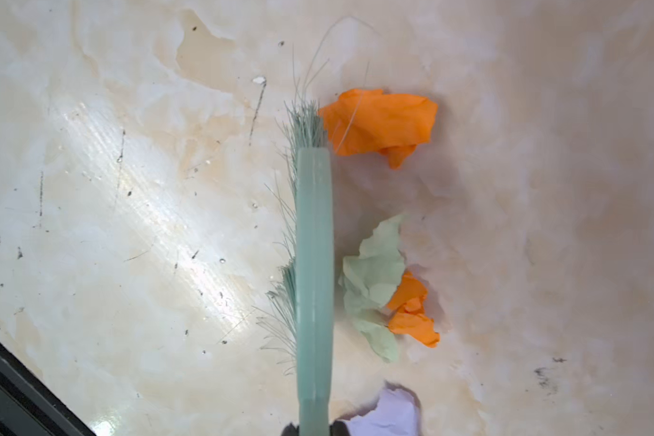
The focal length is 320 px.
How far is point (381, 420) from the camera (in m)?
0.232
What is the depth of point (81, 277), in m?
0.206
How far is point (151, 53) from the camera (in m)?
0.175
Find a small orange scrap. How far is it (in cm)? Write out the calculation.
Pixel: (373, 121)
Edges: (319, 110), (429, 138)
Size in pixels = √((429 - 319)² + (138 - 110)²) = 114 px
True size ≈ 6.0 cm
Distance from the camera = focal length × true size / size in pixels = 320 × 6.0 / 114 = 16.8 cm
